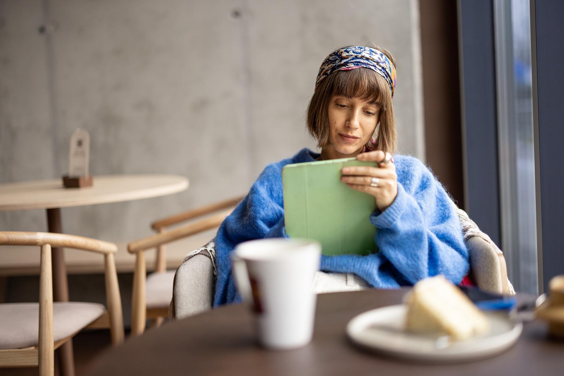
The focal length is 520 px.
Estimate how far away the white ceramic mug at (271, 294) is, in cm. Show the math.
Endpoints: (277, 238), (277, 349)
True size ≈ 13.3 cm
Size in the image = 349 − 238 = 111 px
Depth = focal length × true size ÷ size in the image = 520 × 13.3 ÷ 111 = 62.3 cm
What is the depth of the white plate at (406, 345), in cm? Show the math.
Endpoints: (346, 326), (518, 339)
True size ≈ 20.1 cm
Size in the image = √((518 − 346)² + (339 − 326)²) = 172 px
Depth = focal length × true size ÷ size in the image = 520 × 20.1 ÷ 172 = 60.8 cm
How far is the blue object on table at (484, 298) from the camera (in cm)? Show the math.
Endpoints: (458, 287), (516, 302)
True size ≈ 8.1 cm
Size in the image = √((516 − 458)² + (302 − 287)²) = 60 px
Depth = focal length × true size ÷ size in the image = 520 × 8.1 ÷ 60 = 70.2 cm
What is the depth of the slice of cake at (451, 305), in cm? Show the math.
Endpoints: (404, 322), (488, 322)
True size ≈ 10.1 cm
Size in the image = 488 − 404 = 84 px
Depth = focal length × true size ÷ size in the image = 520 × 10.1 ÷ 84 = 62.5 cm
